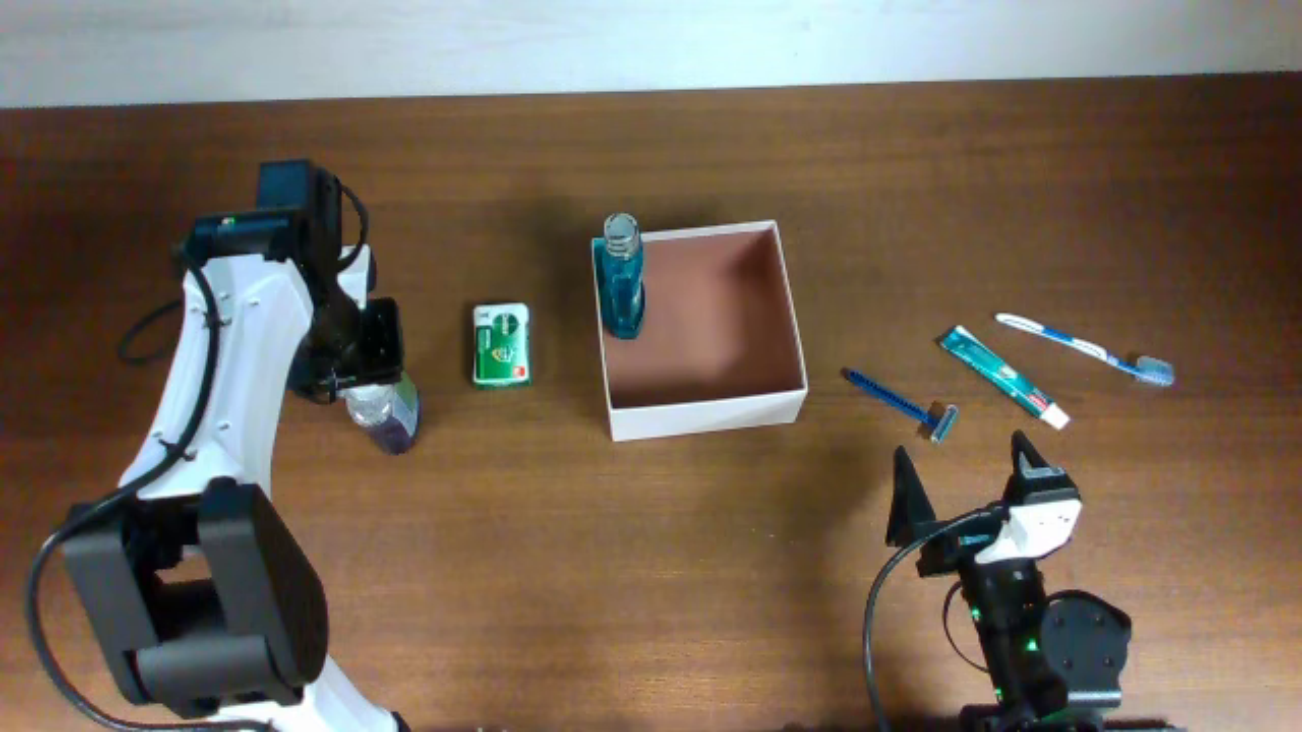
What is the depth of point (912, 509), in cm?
70.7
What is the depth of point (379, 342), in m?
0.764
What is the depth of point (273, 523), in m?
0.466
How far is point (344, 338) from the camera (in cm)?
71.2
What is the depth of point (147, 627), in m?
0.457
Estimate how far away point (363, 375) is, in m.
0.753
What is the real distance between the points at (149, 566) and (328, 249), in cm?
23.9
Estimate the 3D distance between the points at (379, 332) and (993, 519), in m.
0.509
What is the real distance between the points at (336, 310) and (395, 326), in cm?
9.0
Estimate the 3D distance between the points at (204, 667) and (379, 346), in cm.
33.8
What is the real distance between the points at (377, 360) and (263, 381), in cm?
23.0
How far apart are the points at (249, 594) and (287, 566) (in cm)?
2.7
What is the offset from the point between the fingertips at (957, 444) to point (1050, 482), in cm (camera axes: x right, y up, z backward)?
6.0, -2.7, 4.2
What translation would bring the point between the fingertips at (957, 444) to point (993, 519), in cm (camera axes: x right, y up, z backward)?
0.6, -5.1, 6.7
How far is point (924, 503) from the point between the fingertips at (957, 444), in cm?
8.5
